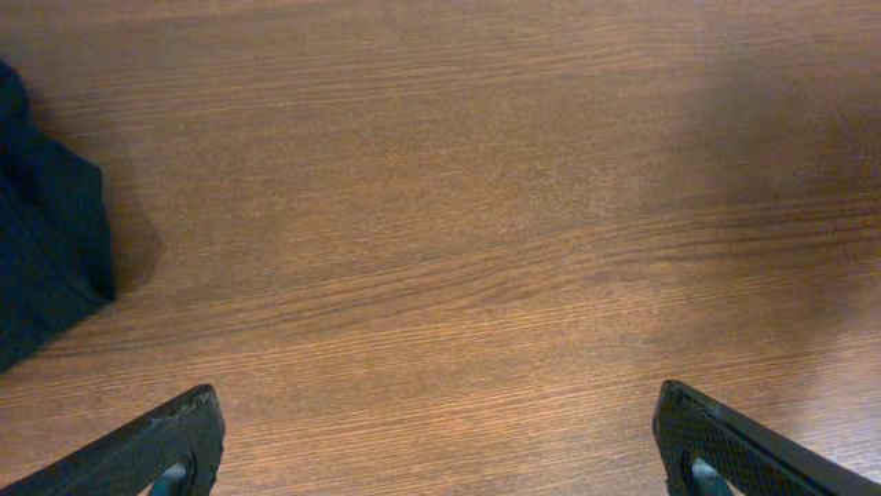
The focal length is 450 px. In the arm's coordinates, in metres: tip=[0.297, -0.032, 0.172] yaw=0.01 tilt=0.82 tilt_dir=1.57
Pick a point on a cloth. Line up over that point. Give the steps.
Cloth: pixel (57, 274)
Going straight down, the gripper lands at: (436, 414)
Error right in the picture ≈ -0.218 m
Error up in the picture ≈ 0.072 m
Picture right, in the arm's axes = (cos(yaw), sin(yaw)) = (cos(0.01), sin(0.01)) = (1.000, 0.010)
Picture up, in the arm's axes = (-sin(yaw), cos(yaw)) = (-0.010, 1.000)
Move = error right × picture right + error up × picture up = -0.218 × (1.000, 0.010) + 0.072 × (-0.010, 1.000) = (-0.219, 0.070) m
Goal = tip + move = (0.297, -0.032) + (-0.219, 0.070) = (0.078, 0.038) m
Distance to move = √((-0.219)² + 0.070²) = 0.230 m
Lined up already (within 0.02 m)? 0.230 ≥ 0.02, so no
